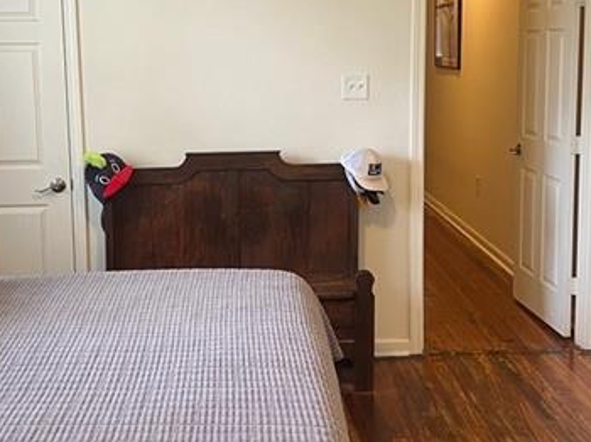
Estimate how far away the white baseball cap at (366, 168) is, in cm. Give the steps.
Endpoints: (357, 148), (378, 194)
Physical size ≈ 23.6 cm
Size in pixels = √((378 − 357)² + (194 − 148)²) = 51 px
Focal length ≈ 850 px
Distance from the camera = focal length × physical size ÷ size in pixels = 850 × 23.6 ÷ 51 = 393.3 cm
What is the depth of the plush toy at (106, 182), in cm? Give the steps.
Endpoints: (104, 153), (104, 204)
Physical size ≈ 24.0 cm
Size in pixels = 204 − 153 = 51 px
Distance from the camera = focal length × physical size ÷ size in pixels = 850 × 24.0 ÷ 51 = 400.0 cm
